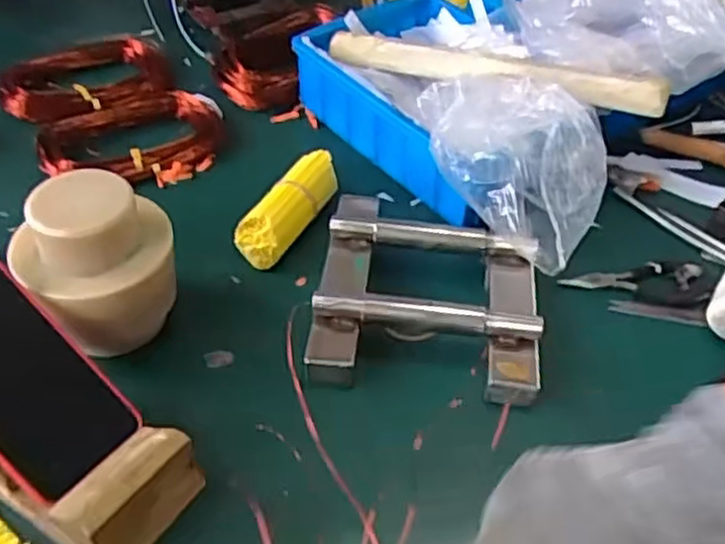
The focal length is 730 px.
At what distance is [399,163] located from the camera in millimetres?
702

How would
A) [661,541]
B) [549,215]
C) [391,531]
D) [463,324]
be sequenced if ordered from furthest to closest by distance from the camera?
[549,215], [463,324], [391,531], [661,541]

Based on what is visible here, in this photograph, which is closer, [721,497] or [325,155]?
[721,497]

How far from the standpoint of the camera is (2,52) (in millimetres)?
877

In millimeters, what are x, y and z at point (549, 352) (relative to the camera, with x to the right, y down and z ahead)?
(143, 62, 561)

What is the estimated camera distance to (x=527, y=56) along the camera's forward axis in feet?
2.321

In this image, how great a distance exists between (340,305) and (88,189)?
7.80 inches

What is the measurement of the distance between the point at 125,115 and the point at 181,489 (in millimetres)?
423

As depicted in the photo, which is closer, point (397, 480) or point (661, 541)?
point (661, 541)

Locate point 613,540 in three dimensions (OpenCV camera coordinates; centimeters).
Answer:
(9.2, 9.8, 26.8)

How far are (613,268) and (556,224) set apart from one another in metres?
0.076

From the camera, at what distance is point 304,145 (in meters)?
0.755

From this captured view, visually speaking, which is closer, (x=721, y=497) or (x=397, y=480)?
(x=721, y=497)

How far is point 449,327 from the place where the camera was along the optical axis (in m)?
0.558

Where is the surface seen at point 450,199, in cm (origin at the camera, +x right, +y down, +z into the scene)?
(8.0, -6.6, 66.9)

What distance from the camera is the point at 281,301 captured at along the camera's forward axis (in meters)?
0.607

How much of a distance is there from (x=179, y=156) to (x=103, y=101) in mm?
133

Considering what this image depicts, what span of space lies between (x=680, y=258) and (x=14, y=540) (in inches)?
22.22

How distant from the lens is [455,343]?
567 mm

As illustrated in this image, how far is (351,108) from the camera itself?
0.710 m

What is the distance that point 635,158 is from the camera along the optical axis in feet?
2.513

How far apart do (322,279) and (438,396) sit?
15.8 cm

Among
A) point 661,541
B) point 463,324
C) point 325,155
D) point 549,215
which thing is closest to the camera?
point 661,541
